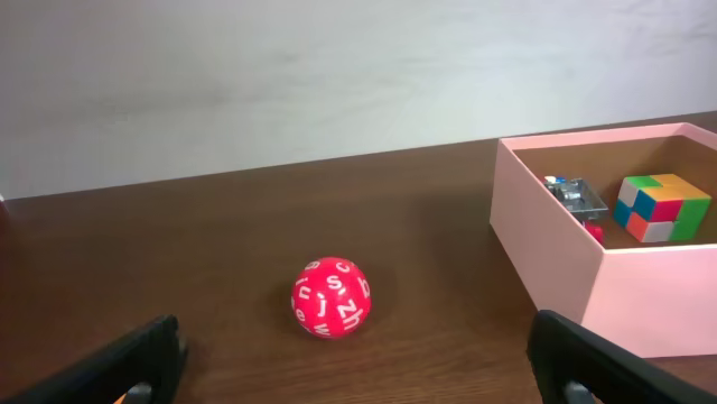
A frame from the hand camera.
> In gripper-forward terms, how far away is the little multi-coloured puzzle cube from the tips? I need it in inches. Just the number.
9.2
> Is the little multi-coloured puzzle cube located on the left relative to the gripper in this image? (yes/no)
no
